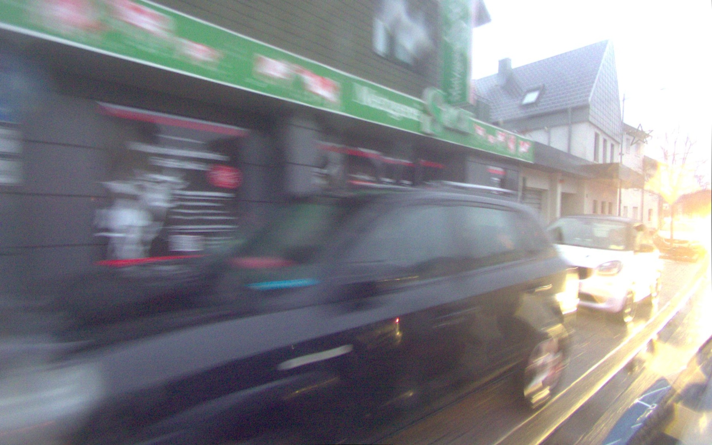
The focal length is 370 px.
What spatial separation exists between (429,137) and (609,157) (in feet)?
52.3

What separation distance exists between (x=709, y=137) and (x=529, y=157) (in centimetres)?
895

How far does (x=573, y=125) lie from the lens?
16.4 metres

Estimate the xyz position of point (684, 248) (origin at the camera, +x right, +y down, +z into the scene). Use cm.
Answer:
(1275, 111, 1410)

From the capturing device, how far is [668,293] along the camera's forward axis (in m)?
7.31

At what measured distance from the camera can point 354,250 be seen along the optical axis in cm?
325

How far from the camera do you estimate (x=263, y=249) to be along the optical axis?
3.01 metres

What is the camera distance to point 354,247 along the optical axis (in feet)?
10.7

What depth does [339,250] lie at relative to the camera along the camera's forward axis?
333cm

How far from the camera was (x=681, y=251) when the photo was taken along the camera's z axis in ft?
46.3

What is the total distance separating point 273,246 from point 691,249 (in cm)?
1765

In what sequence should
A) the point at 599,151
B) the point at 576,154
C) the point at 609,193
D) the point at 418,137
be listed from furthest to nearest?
the point at 609,193 > the point at 599,151 > the point at 576,154 > the point at 418,137

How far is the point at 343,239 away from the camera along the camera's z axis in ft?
11.2

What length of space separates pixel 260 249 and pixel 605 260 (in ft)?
17.0

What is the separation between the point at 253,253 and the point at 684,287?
9.83 metres

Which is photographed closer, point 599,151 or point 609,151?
point 599,151

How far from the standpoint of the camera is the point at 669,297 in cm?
709

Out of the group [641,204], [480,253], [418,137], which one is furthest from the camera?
[641,204]

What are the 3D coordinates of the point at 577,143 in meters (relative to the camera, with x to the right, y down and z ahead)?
(10.06, -3.20, 16.37)

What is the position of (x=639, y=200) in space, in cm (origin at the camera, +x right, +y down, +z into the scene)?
(2376, -137, 3035)

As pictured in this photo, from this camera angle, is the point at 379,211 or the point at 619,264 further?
the point at 619,264

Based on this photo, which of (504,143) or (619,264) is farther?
(504,143)

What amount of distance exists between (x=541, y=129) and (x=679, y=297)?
1218cm
